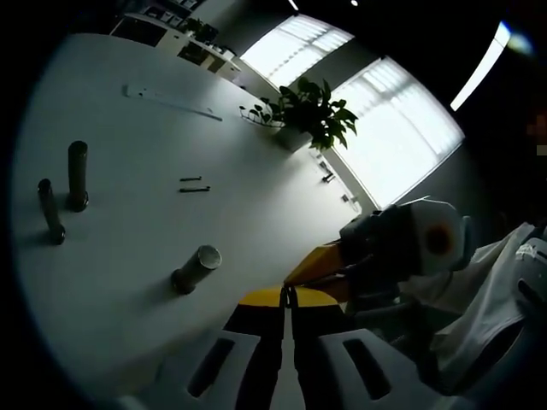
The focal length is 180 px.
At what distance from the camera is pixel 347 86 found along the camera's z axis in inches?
82.54

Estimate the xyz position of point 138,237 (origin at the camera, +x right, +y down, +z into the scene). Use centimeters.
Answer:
(-14.2, 2.7, 13.1)

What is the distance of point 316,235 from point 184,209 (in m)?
0.34

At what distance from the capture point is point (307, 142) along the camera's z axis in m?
0.78

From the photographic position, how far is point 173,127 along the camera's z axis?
0.26 meters

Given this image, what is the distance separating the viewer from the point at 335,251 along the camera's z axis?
0.439 feet

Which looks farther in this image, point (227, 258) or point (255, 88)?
point (255, 88)

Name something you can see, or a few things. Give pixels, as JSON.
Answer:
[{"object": "thin pin", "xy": [49, 210]}]

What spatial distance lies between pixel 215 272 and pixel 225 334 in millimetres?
137

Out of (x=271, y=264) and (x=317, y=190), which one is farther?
(x=317, y=190)

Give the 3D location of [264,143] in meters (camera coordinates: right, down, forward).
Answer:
(-0.071, -0.223, 0.592)

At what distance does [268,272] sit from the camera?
0.25 m

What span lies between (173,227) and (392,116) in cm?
264.6

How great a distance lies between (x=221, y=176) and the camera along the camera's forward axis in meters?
0.30

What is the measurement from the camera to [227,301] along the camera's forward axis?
170 millimetres

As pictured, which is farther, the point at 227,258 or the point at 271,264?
the point at 271,264

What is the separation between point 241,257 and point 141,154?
19.9cm

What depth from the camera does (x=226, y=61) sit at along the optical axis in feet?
6.88
